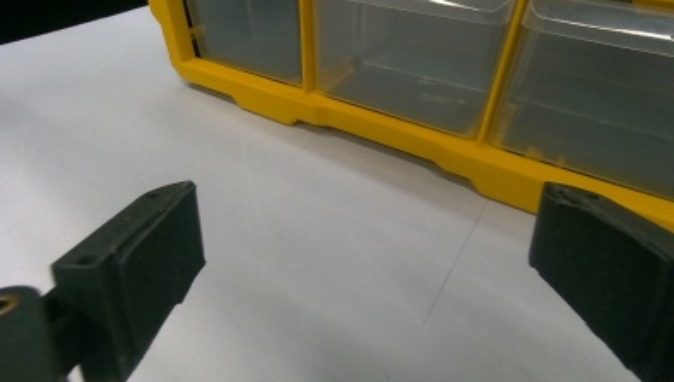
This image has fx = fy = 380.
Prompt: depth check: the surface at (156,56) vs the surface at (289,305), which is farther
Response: The surface at (156,56), I'd say.

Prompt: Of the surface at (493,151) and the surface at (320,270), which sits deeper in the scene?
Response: That would be the surface at (493,151).

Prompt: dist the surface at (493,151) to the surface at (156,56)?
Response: Looks like 0.338 m.

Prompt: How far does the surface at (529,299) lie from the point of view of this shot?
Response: About 0.172 m from the camera.

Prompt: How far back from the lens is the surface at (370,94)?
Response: Somewhere near 0.239 m.

